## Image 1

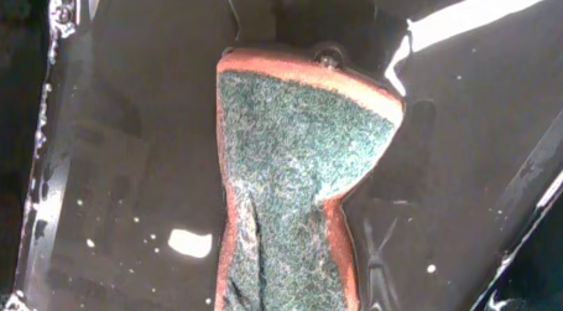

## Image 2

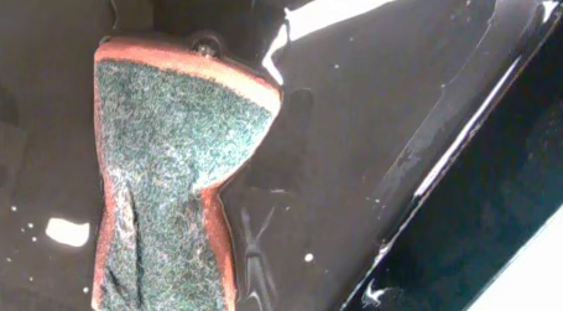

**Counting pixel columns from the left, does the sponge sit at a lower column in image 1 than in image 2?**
No

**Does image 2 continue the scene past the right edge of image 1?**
Yes

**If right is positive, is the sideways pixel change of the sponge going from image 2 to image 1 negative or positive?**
Positive

